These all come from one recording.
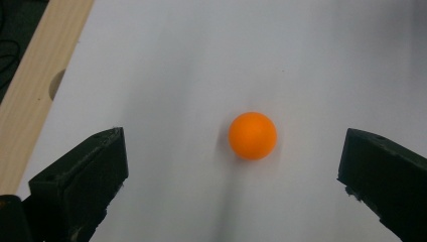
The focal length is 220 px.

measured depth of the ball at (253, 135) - 0.169 m
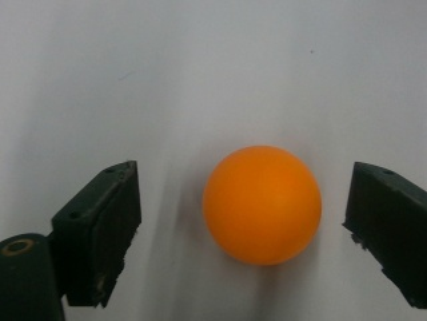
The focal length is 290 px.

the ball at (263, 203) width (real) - 0.038 m
